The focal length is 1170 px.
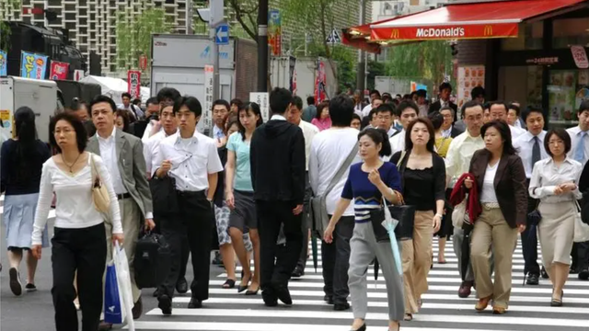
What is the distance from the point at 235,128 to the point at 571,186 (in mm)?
3995

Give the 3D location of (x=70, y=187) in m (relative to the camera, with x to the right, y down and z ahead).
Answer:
(-1.62, 0.16, 8.47)

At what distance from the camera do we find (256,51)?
35.2m

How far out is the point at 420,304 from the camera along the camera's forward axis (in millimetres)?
11047

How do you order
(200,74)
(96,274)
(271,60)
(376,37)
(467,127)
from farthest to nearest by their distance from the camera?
(271,60) → (200,74) → (376,37) → (467,127) → (96,274)

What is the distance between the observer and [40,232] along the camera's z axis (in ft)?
28.0

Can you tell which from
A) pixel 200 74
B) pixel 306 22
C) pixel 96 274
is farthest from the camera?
pixel 306 22

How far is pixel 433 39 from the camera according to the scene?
2153cm

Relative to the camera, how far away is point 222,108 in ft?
47.8

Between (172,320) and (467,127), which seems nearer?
(172,320)

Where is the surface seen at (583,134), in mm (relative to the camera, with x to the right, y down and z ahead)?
(3367, -360, 13648)

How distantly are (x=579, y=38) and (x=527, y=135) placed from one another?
10394 millimetres

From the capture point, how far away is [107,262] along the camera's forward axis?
898cm

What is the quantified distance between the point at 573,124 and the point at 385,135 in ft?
47.1

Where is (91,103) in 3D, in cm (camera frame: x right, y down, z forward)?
(-174, -53, 1005)

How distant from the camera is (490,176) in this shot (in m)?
10.9

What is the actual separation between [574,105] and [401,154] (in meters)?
13.5

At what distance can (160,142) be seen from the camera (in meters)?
10.8

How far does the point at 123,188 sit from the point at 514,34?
11.7 m

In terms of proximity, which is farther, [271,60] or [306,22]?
[306,22]

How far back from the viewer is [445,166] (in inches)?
467

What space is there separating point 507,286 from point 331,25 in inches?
1522

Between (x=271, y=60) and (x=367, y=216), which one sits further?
(x=271, y=60)
